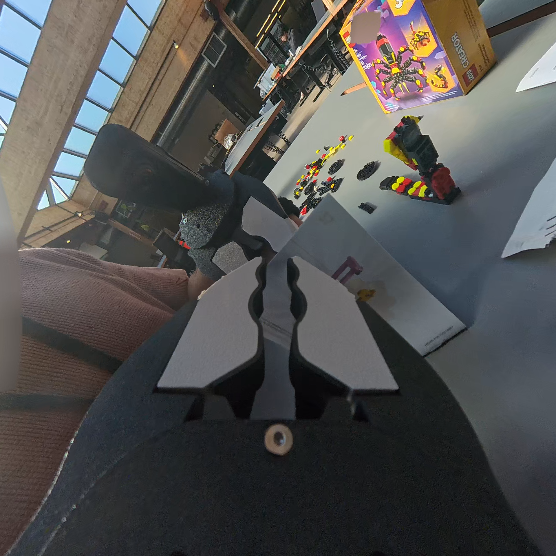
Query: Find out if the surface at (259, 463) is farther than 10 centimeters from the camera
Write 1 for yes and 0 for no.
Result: 0
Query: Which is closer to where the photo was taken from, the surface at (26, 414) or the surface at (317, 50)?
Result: the surface at (26, 414)
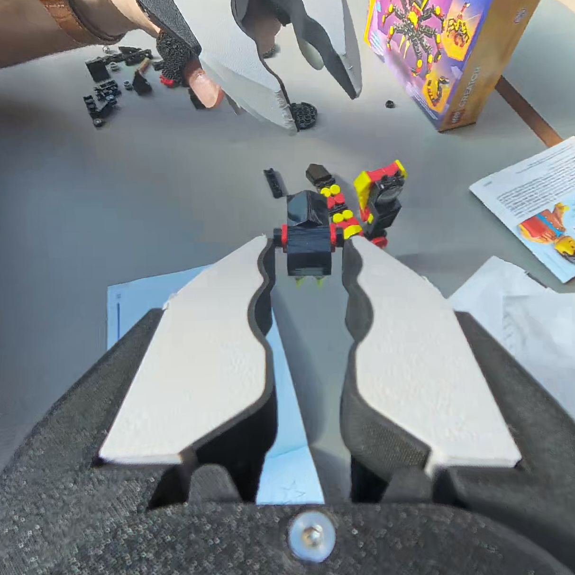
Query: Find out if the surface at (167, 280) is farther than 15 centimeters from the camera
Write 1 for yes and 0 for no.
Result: 1
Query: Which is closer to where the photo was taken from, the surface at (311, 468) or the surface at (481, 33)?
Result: the surface at (311, 468)
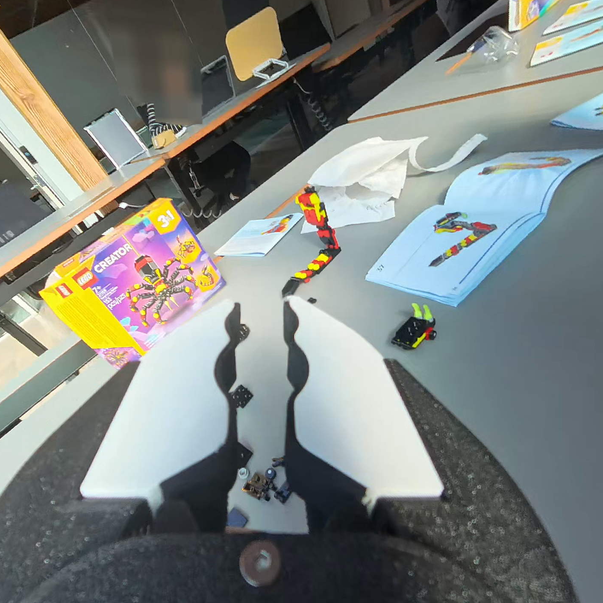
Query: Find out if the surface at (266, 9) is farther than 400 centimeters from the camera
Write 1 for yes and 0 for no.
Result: 0
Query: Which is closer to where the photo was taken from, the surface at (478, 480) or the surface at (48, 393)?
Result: the surface at (478, 480)
